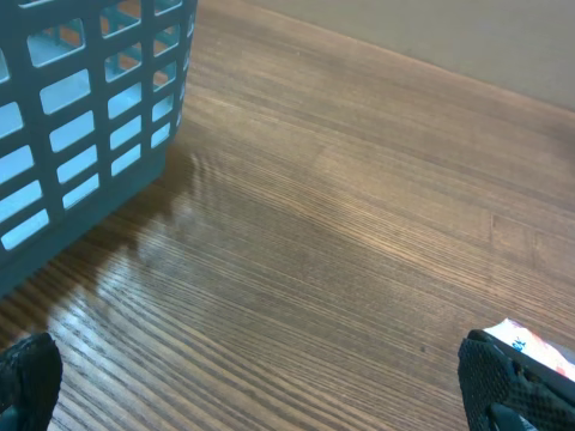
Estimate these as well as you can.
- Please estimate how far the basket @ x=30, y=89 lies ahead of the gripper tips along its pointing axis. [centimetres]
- 8.9 cm
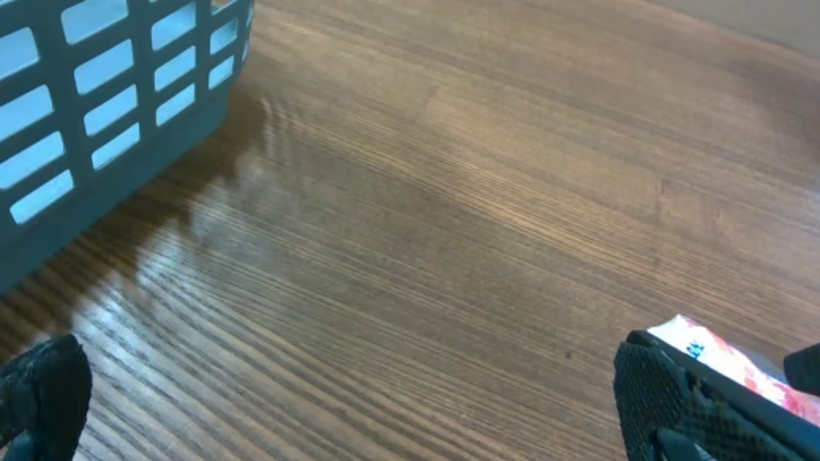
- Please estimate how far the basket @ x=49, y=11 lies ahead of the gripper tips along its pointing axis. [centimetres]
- 8.8 cm
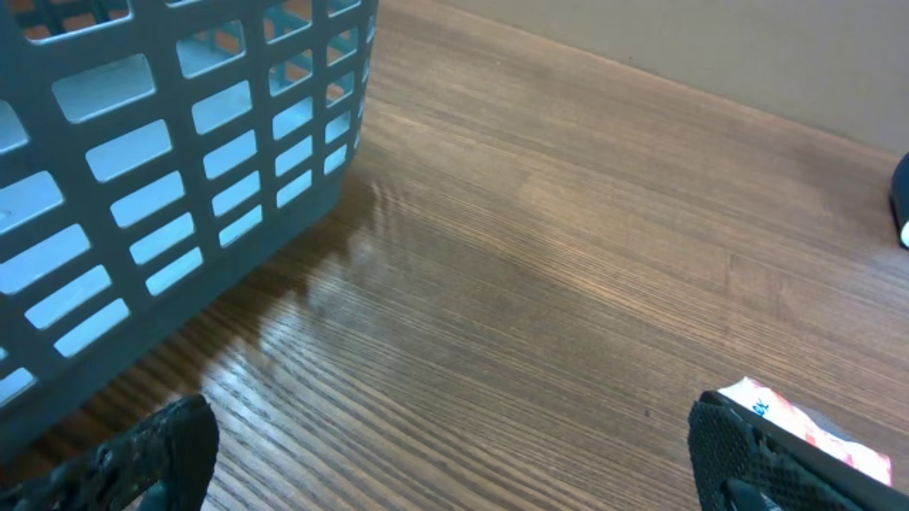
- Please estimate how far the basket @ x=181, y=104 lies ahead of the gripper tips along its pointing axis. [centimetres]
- 8.8 cm
